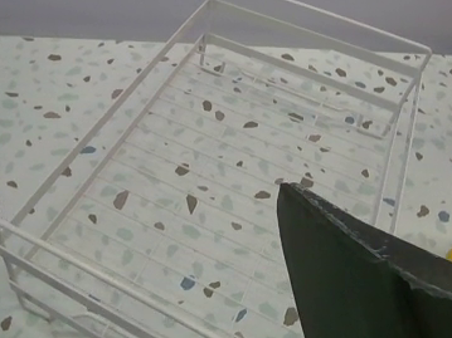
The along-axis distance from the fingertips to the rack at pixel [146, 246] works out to 14.0 centimetres.
